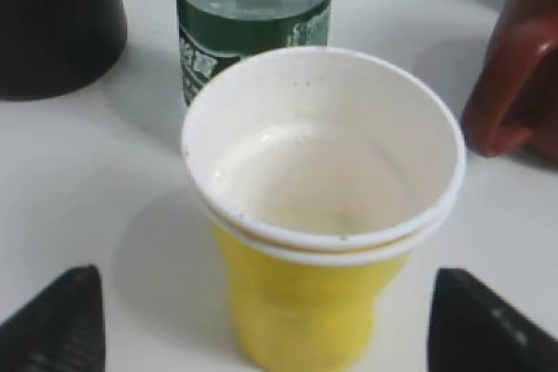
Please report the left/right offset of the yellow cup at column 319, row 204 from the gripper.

right by 0.018 meters

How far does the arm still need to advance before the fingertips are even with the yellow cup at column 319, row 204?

0.076 meters

